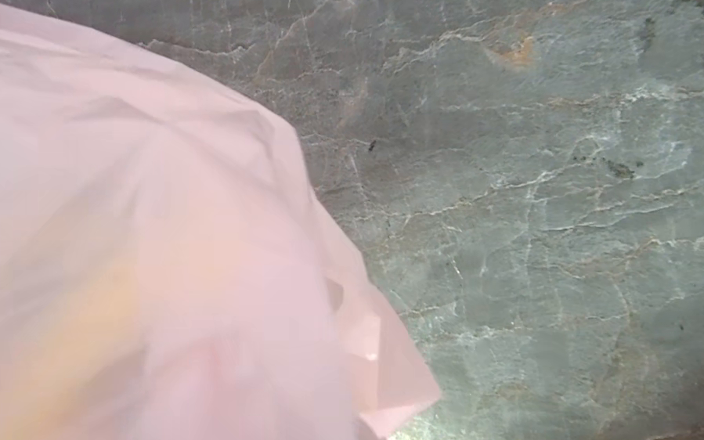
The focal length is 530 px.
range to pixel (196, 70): 25.8 cm
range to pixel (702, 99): 24.6 cm
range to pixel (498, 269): 26.5 cm
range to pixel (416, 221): 26.4 cm
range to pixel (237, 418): 22.0 cm
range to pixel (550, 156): 25.4 cm
